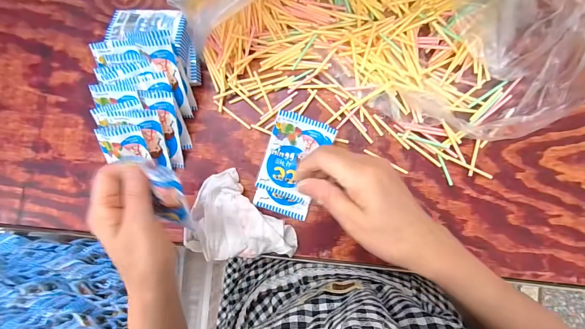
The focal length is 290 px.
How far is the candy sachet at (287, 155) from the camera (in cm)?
37.7
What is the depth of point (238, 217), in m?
0.357
